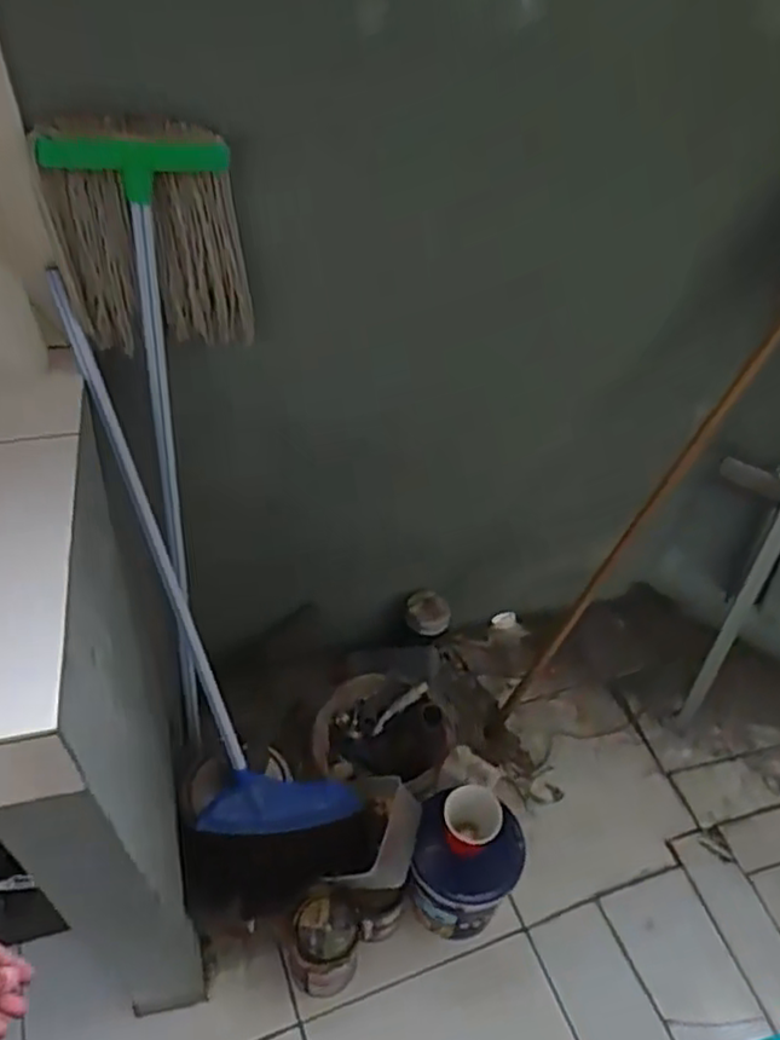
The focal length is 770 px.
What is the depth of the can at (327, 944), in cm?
122.9
